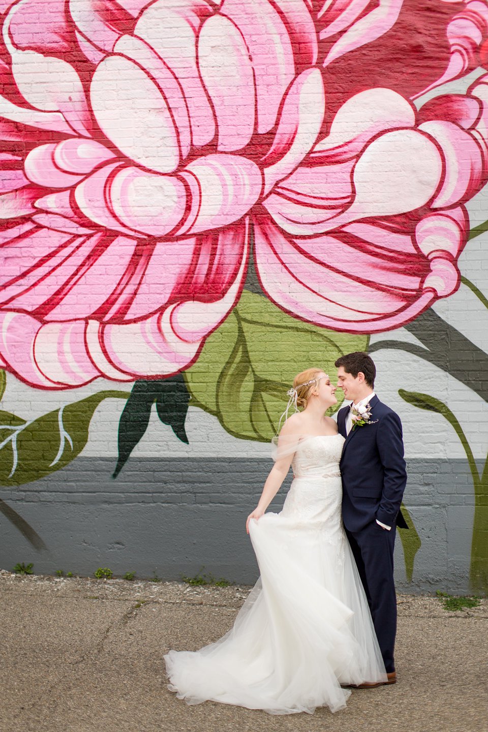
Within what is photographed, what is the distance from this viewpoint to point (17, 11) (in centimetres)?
597

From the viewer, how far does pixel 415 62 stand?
18.7 feet

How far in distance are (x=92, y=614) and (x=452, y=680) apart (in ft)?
8.09

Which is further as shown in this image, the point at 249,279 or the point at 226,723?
the point at 249,279

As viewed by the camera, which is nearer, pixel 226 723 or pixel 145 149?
pixel 226 723

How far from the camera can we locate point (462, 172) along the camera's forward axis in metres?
5.69

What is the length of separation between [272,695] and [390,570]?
91cm

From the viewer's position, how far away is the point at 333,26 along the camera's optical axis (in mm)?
5738

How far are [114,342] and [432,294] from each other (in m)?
2.51

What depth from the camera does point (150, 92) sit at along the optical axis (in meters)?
5.90

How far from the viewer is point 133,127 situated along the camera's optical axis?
5.93 metres

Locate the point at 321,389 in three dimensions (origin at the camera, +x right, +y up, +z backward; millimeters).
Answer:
(441, -135, -4305)

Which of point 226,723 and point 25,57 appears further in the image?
point 25,57

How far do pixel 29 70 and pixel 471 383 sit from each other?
4252mm

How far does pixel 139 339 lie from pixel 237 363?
0.81 m

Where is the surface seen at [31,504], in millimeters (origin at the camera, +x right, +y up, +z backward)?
(-1723, -1122, -6094)

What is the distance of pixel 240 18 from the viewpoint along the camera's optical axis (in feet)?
19.0

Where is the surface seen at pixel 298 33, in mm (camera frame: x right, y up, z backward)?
(415, 2548, -5770)

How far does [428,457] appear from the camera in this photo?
574cm

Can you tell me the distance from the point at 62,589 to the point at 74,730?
221 centimetres

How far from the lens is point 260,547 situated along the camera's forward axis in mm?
4160
